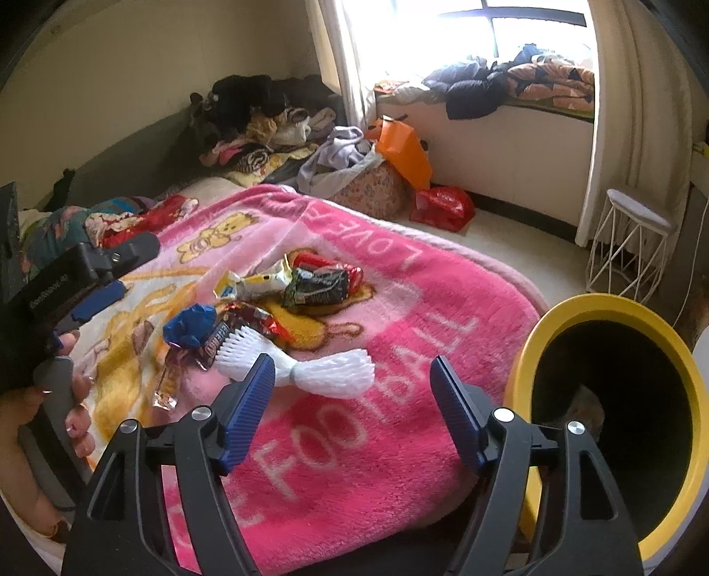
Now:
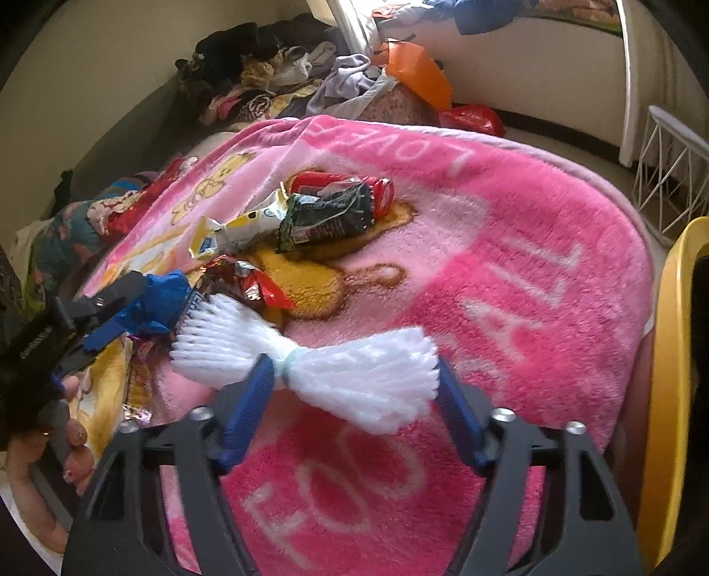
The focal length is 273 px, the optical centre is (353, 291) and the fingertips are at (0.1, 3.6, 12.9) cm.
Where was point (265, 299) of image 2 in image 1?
[277, 334]
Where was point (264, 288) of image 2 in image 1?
[277, 328]
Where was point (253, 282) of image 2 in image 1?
[272, 323]
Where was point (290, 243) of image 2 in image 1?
[292, 302]
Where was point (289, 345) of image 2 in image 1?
[293, 360]
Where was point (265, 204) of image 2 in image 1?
[274, 271]
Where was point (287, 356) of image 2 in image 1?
[294, 365]
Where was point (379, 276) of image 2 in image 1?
[348, 329]
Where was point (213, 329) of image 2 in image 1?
[244, 346]
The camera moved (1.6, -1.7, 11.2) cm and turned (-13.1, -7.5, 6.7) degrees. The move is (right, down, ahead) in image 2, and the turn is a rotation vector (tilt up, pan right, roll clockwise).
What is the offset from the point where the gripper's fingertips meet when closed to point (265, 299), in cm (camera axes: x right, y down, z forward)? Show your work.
Same point in image 1: (277, 334)
Lens distortion: small
With the camera's turn undone = (277, 334) rotated by (13.1, 7.5, -6.7) degrees = (317, 277)
Parallax in x = 317 - 265 = 52 px
Pixels from centre = 317 - 353 = -36 px
Depth = (focal length × move right - pixels from centre × move ahead) / parallax = (273 × 1.6 - (-36) × 11.2) / 52 = (436.8 - (-403.2)) / 52 = 840 / 52 = 16.2 cm
Right of the camera ≈ -5.4 cm
Down from the camera ≈ 0.5 cm
Offset = (right, down, depth) - fingertips = (-5.4, 0.5, 16.2) - (0.1, 3.6, 12.9) = (-5.5, -3.1, 3.3) cm
Between the fingers? no
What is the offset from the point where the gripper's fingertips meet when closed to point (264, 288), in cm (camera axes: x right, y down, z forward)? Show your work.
Same point in image 1: (277, 328)
Lens distortion: small
With the camera's turn undone = (277, 328) rotated by (13.1, 7.5, -6.7) degrees = (316, 271)
Parallax in x = 316 - 264 = 52 px
Pixels from centre = 316 - 353 = -37 px
Depth = (focal length × move right - pixels from centre × move ahead) / parallax = (273 × 1.6 - (-37) × 11.2) / 52 = (436.8 - (-414.4)) / 52 = 851.2 / 52 = 16.4 cm
Right of the camera ≈ -5.6 cm
Down from the camera ≈ -0.2 cm
Offset = (right, down, depth) - fingertips = (-5.6, -0.2, 16.4) - (0.1, 3.6, 12.9) = (-5.7, -3.8, 3.5) cm
Between the fingers? no
